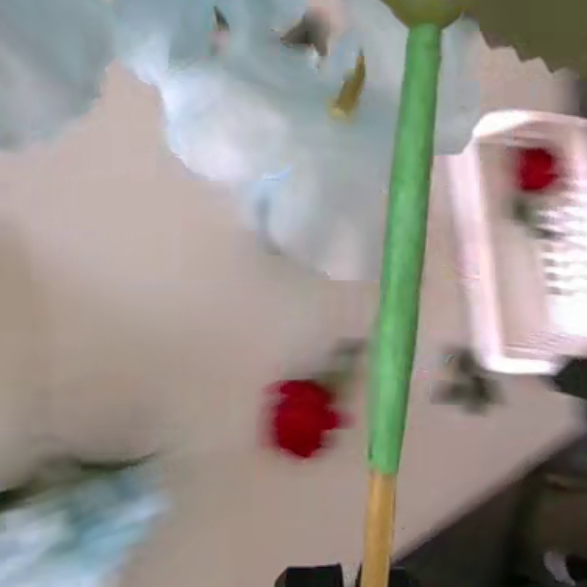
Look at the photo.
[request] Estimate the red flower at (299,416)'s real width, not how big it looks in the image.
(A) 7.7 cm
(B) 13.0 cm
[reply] (A) 7.7 cm
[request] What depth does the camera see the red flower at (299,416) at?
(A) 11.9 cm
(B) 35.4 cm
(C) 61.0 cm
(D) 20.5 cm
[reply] (C) 61.0 cm
